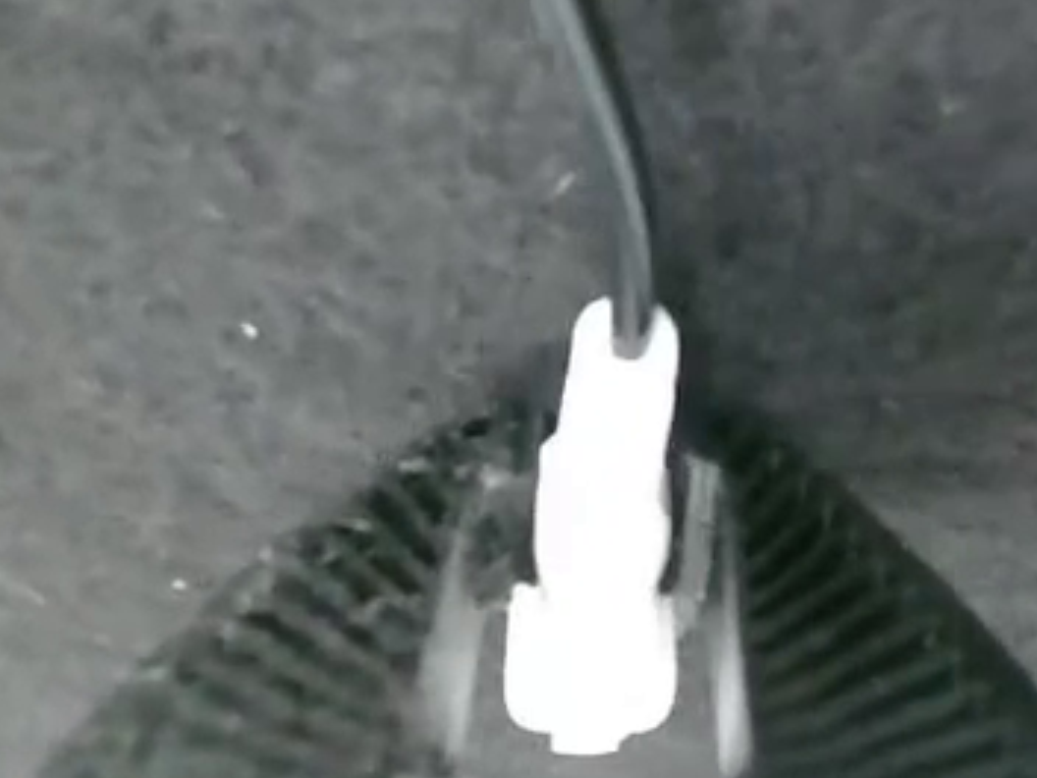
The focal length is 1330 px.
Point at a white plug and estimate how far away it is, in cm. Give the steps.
Position in the image: (590, 676)
Endpoints: (535, 527), (671, 528)
Span in pixels = √((671 − 535)² + (528 − 527)²) = 136 px
Real span ≈ 1.1 cm
Distance from the camera = focal length × real span / span in pixels = 1330 × 1.1 / 136 = 10.8 cm
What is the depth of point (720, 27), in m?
0.08
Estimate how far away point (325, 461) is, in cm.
12.2
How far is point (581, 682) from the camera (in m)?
0.12
